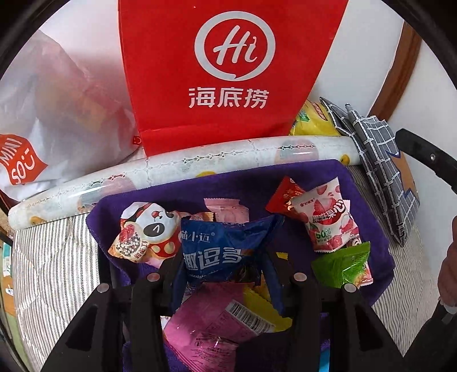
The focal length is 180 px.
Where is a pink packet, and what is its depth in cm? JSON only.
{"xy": [227, 211], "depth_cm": 15.8}
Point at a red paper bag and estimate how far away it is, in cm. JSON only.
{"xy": [230, 70], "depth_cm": 14.9}
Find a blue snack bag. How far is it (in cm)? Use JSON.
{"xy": [216, 249], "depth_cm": 8.6}
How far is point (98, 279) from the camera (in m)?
0.14
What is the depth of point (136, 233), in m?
0.12
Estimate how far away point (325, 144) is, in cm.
23.7
